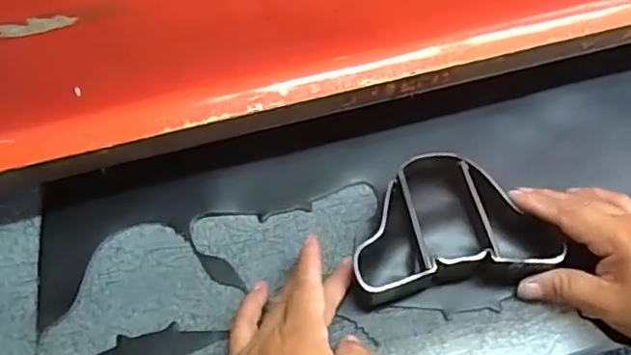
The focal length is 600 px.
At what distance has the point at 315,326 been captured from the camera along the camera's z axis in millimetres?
348

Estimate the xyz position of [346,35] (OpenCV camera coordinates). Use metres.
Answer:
(0.022, -0.098, 0.412)

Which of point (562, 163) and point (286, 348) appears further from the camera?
point (562, 163)

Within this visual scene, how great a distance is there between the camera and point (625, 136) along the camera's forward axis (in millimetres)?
481

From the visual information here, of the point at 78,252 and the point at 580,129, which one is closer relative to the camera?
the point at 78,252

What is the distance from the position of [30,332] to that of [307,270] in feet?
0.636

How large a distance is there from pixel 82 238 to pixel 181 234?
0.072 meters

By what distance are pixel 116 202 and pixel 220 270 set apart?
0.098 meters

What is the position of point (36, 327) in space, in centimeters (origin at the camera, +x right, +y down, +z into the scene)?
(-18.9, 10.2, 40.4)

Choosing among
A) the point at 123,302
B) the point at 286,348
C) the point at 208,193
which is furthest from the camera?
the point at 208,193

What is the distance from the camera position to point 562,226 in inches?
15.30

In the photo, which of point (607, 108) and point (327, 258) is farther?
point (607, 108)

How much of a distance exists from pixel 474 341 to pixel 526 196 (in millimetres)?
105

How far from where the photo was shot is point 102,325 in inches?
15.85

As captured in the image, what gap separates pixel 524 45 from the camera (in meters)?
0.440

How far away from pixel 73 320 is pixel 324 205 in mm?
192

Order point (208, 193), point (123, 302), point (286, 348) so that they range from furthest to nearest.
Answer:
point (208, 193), point (123, 302), point (286, 348)

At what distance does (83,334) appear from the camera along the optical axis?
0.400 m

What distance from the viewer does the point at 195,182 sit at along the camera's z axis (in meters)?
0.460

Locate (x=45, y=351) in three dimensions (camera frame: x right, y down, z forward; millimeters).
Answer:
(-178, 115, 394)

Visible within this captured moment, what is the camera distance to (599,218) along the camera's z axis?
14.78 inches

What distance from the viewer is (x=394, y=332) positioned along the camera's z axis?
404 mm

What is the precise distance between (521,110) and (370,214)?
0.168 m
